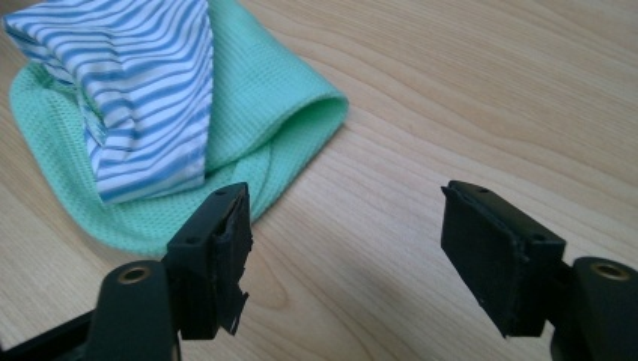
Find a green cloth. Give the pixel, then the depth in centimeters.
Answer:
<264, 97>, 15.4 centimeters
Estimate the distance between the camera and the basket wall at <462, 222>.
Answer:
I'd need a view that shows the basket wall, and this one doesn't.
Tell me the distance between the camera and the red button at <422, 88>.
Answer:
I can't see the red button here.
